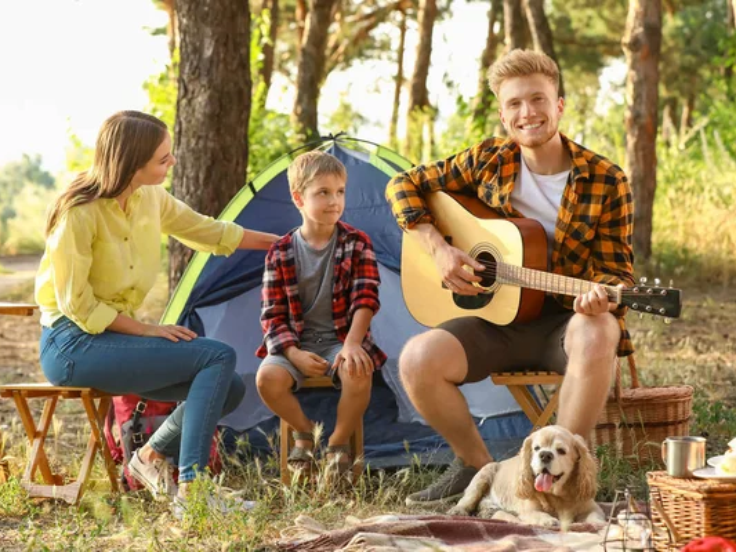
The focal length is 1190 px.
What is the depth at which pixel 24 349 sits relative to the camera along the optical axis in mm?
9664

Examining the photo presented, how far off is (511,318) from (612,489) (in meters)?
0.75

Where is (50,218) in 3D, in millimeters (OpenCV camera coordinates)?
(-1147, -207, 4325)

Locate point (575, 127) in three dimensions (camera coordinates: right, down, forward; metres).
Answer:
(2.25, -1.61, 12.94)

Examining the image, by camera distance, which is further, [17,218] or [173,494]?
[17,218]

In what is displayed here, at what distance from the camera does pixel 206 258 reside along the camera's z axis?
5.43 metres

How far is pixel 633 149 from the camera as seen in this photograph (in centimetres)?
1074

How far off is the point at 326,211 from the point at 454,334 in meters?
0.76

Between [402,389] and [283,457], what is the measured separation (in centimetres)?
107

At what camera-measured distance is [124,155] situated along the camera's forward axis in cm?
429

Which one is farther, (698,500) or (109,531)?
(109,531)

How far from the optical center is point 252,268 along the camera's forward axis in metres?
5.60

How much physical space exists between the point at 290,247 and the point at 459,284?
0.73 m

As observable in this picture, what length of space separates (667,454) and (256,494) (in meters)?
1.82

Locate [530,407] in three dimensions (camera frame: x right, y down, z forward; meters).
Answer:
(0.64, 0.51, 4.65)

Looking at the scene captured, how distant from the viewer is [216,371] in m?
4.27

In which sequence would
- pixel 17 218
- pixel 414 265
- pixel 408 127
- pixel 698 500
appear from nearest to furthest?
pixel 698 500, pixel 414 265, pixel 408 127, pixel 17 218

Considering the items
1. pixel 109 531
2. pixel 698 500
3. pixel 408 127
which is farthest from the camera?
pixel 408 127

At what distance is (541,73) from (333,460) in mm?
1619

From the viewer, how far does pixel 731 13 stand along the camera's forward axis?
69.4ft

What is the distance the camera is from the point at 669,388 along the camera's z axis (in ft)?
16.0

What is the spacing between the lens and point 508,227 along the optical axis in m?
4.43

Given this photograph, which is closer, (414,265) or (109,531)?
(109,531)
